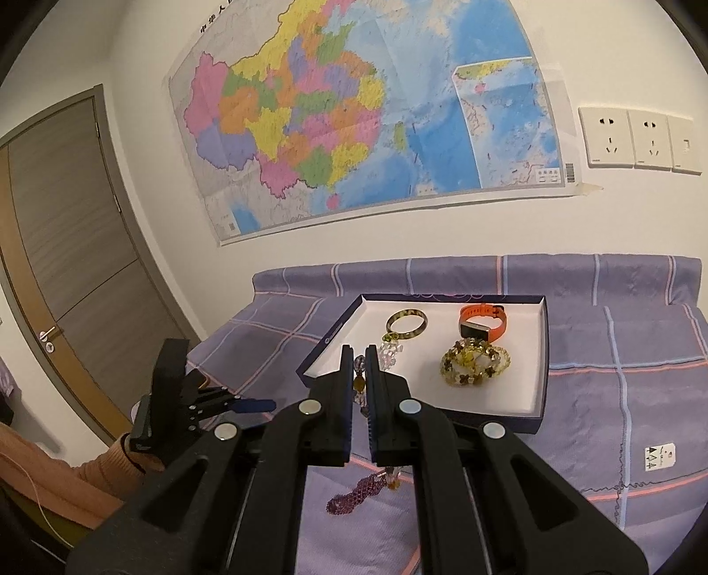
Along the viewing direction, how far away is the point at (x=490, y=364)? A rough figure will do.
Answer: The depth is 268 millimeters.
Along the viewing direction, how far away is the point at (x=449, y=69)? A rough figure will do.
Answer: The depth is 281 millimeters.
Along the viewing direction, how far away is the map located at (x=354, y=124)? A rough figure will do.
Answer: The depth is 401 millimeters.
Along the viewing direction, how far away is the dark blue box located at (x=525, y=424)? A rough figure will do.
Answer: The depth is 185 millimeters.
Along the viewing direction, how far away is the point at (x=171, y=147)? A rough figure will do.
Answer: The depth is 705 millimeters.
Along the viewing direction, how far away is the point at (x=509, y=354)? A rough figure will do.
Answer: The depth is 284 millimeters.
How far is the point at (x=153, y=261) from where the picture was taken? A rough figure will do.
Answer: About 1211 millimeters.
How much further from the camera does the point at (x=289, y=157) appear to be than the point at (x=445, y=130)? A rough figure will do.
Answer: Around 164 millimeters, I think.
